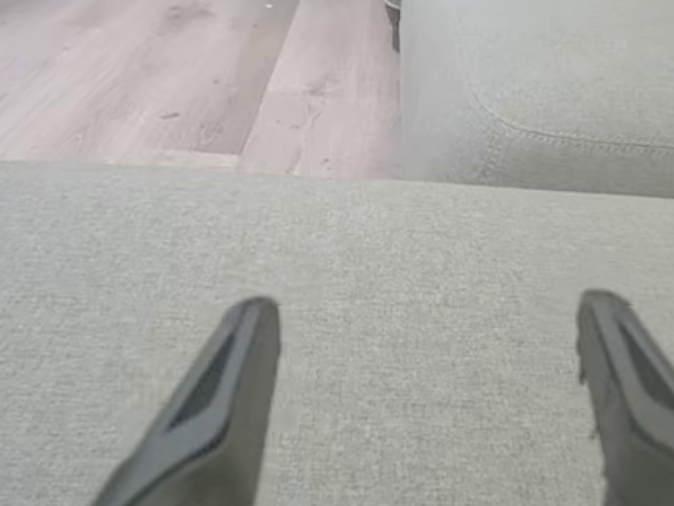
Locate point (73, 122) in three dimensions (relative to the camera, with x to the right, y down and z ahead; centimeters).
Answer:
(-45.5, -22.9, 139.4)

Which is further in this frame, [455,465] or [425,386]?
[425,386]

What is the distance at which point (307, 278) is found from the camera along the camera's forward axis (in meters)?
0.347

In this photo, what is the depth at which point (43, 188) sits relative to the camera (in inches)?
17.14

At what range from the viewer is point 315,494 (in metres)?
0.243

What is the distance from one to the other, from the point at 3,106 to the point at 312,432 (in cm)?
134.7

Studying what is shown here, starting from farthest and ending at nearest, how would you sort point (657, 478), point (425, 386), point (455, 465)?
point (425, 386) > point (455, 465) > point (657, 478)

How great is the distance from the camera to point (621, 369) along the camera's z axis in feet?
0.280

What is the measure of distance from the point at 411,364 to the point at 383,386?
0.68 inches

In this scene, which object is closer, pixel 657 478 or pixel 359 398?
pixel 657 478

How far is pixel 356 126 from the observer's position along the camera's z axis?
1.449 meters

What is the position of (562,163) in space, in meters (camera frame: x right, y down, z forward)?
(0.189, -0.076, 0.628)

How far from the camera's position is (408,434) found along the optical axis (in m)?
0.264

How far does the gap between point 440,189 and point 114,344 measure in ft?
0.715

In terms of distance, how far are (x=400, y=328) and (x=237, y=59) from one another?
151.5 centimetres

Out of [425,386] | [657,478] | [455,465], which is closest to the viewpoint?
[657,478]

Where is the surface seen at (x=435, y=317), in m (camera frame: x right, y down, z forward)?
(0.042, 0.027, 0.321)

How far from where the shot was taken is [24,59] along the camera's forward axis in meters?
1.658

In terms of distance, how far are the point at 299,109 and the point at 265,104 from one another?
0.067 m

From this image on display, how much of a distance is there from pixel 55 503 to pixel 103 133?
47.31 inches

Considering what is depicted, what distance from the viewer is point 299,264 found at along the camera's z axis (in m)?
0.360

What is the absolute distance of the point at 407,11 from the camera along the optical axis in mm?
1396
